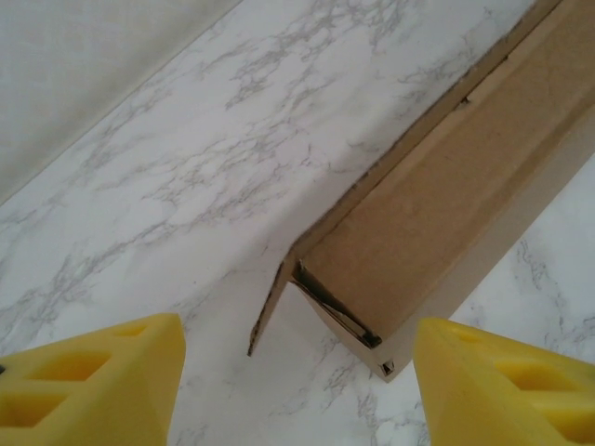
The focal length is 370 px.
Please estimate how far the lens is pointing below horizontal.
58 deg.
